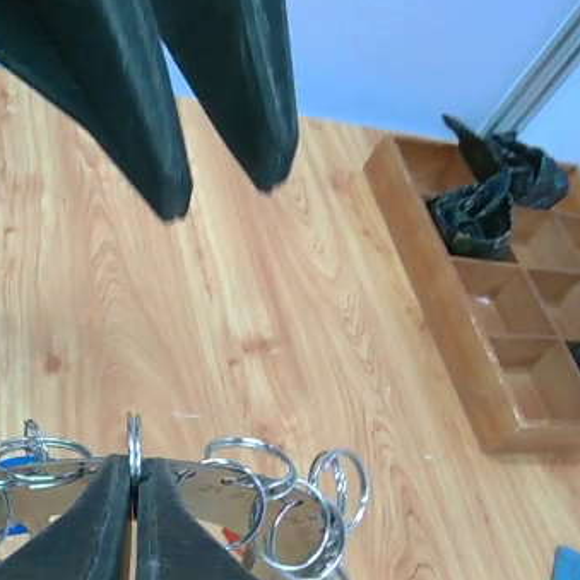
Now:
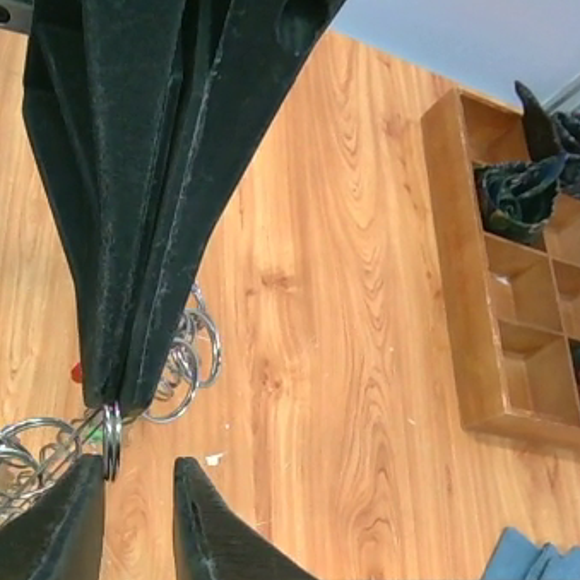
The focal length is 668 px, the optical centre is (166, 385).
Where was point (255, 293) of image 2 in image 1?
[238, 362]
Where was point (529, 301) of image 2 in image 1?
[515, 314]
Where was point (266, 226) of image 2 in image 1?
[235, 296]
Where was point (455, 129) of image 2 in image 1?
[398, 170]
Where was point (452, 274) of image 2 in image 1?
[431, 304]
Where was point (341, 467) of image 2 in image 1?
[366, 519]
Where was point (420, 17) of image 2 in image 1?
[339, 81]
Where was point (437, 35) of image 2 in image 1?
[359, 93]
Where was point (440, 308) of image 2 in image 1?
[428, 339]
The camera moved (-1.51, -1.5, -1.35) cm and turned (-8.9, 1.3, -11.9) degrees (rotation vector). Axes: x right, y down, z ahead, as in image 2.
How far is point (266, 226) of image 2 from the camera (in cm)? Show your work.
Same point in image 1: (235, 296)
Lens distortion: small
Without the rotation = (235, 296) rotated by (8.9, -1.3, 11.9) degrees = (250, 204)
Shift in y = 204 - 226 = -22 px
Pixels from centre = 204 - 385 = -181 px
Depth = (focal length * move down - pixels from centre * move ahead) / shift = (668 * (-1.5) - (-181) * (-1.35)) / (-22) = (-1002 - 244.35) / (-22) = -1246.35 / (-22) = 56.7 cm
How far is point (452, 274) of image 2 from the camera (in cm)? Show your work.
Same point in image 1: (431, 304)
Lens distortion: small
Without the rotation = (431, 304) rotated by (8.9, -1.3, 11.9) degrees = (442, 255)
Shift in y = 255 - 274 = -19 px
Pixels from centre = 255 - 385 = -130 px
Depth = (focal length * move down - pixels from centre * move ahead) / shift = (668 * (-1.5) - (-130) * (-1.35)) / (-19) = (-1002 - 175.5) / (-19) = -1177.5 / (-19) = 62.0 cm
